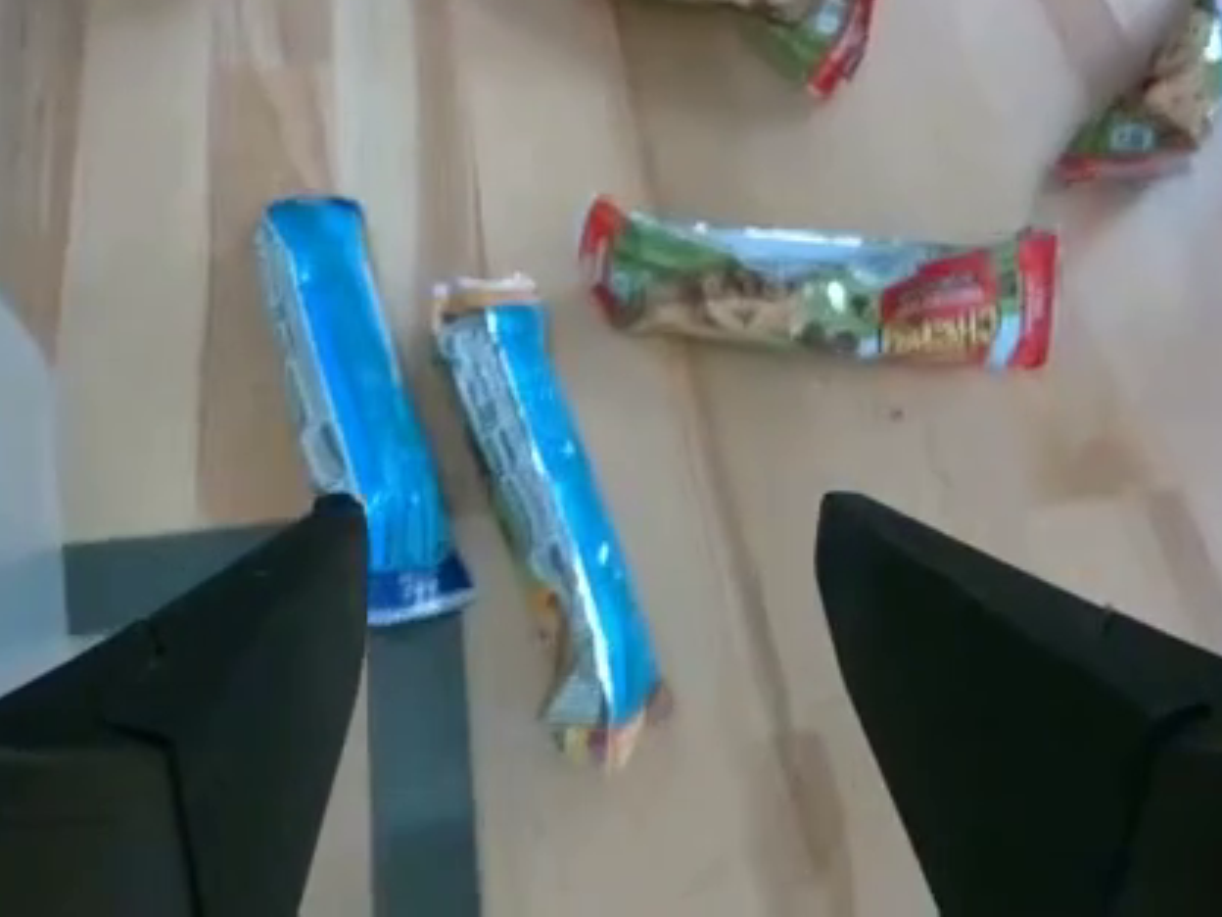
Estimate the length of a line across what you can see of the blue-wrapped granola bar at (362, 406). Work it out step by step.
Real span ~ 2.8 cm
Opposite edges: (300, 425), (404, 394)
Span in pixels = sqrt((404 - 300)**2 + (425 - 394)**2) = 109 px
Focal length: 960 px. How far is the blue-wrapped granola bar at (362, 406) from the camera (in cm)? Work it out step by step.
Depth = focal length * real span / span in pixels = 960 * 2.8 / 109 = 24.7 cm
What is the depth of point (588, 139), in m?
0.307
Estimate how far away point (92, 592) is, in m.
0.251
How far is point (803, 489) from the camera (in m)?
0.255
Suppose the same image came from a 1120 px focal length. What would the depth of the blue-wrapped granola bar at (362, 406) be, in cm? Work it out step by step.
Depth = focal length * real span / span in pixels = 1120 * 2.8 / 109 = 28.8 cm
